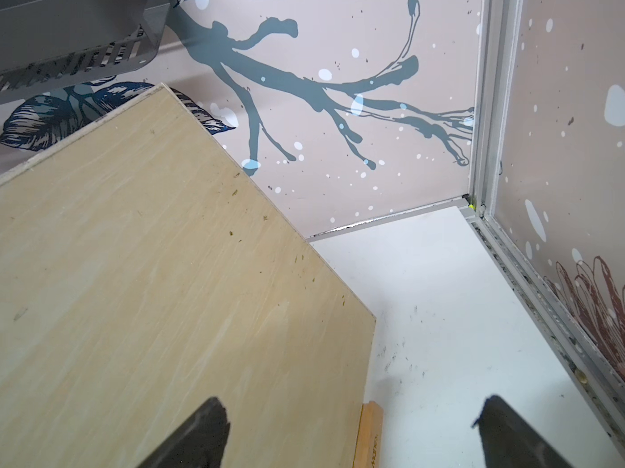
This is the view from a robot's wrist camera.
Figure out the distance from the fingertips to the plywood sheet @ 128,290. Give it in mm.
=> 145mm
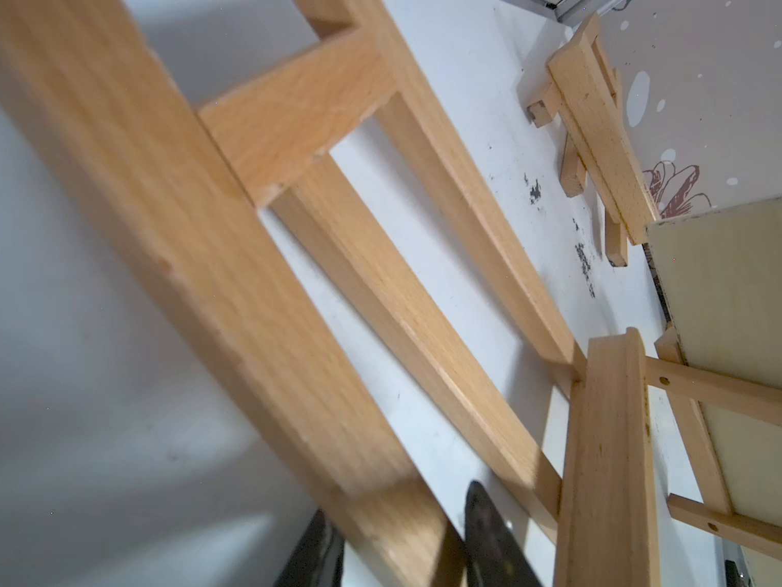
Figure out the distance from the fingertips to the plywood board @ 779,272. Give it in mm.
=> 258mm
